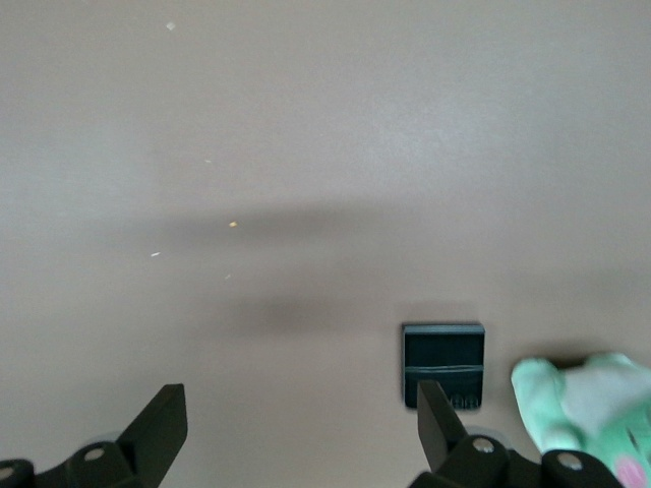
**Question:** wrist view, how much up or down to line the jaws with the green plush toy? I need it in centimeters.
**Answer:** 6.3cm down

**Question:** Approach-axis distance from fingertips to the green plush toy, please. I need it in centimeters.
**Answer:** 9.3cm

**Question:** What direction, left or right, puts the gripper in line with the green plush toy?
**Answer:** Right

